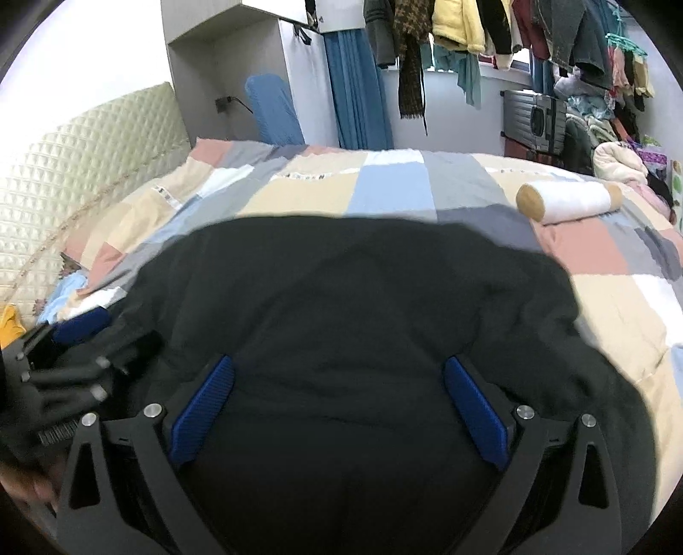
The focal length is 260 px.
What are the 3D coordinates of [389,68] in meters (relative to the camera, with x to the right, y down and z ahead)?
(0.392, -1.630, 1.508)

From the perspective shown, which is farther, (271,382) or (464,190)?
(464,190)

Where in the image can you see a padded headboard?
(86, 170)

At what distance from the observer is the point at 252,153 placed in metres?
0.87

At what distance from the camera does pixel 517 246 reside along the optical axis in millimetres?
323

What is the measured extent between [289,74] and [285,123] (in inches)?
14.30

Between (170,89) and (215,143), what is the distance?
489 mm

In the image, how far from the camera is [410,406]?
9.5cm

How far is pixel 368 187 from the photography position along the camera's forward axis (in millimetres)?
543

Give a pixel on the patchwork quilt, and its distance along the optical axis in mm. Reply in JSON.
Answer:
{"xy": [392, 187], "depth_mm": 525}

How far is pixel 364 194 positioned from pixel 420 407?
0.48 meters

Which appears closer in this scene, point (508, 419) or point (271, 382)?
point (508, 419)

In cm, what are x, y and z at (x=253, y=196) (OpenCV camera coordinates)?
(-20.8, -20.7, 59.7)

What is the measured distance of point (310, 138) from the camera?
1448 mm

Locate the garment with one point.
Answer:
[362, 320]

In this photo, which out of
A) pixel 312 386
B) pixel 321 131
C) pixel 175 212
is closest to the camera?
pixel 312 386

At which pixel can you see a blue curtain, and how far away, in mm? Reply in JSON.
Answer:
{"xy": [354, 94], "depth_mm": 1652}

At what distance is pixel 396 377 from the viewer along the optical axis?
10.8cm

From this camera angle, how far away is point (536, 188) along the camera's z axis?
0.33 m

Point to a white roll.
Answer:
[567, 200]

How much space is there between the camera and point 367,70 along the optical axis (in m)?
1.50

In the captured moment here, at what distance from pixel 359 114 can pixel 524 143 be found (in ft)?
4.14
